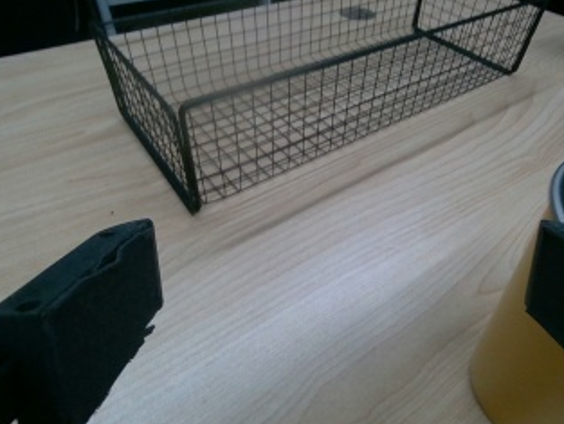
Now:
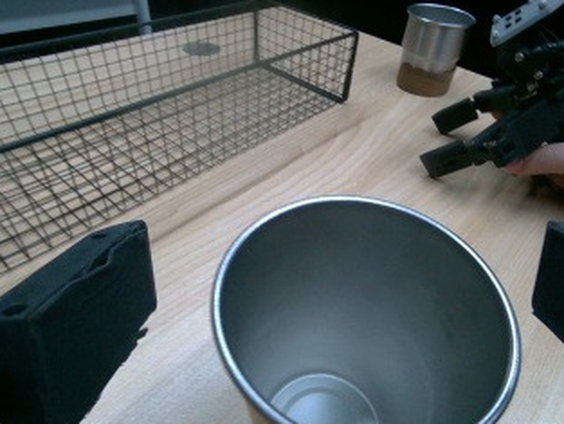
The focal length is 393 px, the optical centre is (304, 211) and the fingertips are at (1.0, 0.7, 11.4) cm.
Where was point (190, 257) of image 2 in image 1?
[379, 207]
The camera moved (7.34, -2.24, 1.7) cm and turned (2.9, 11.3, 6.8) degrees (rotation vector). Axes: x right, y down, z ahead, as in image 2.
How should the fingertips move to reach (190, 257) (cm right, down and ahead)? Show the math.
Match in image 1: (379, 207)
Lens distortion: small
Corrected for the turn = (379, 207) rotated by (-2.9, -11.3, -6.8) degrees = (301, 223)
Parallax in x = 301 - 190 = 111 px
Pixels from centre = 301 - 304 = -3 px
Depth = (focal length * move right - pixels from centre * move ahead) / parallax = (393 * 7.34 - (-3) * 1.7) / 111 = (2884.62 - (-5.1)) / 111 = 2889.72 / 111 = 26.0 cm
Right of the camera = (x - centre x) * depth / focal length = (190 - 304) * 26.0 / 393 = -7.5 cm
Down from the camera = (y - centre y) * depth / focal length = (257 - 211) * 26.0 / 393 = 3.0 cm
Offset = (right, down, depth) - fingertips = (-7.5, 3.0, 26.0) - (1.0, 0.7, 11.4) = (-8.5, 2.3, 14.6) cm
Is that point where the fingertips would close? no
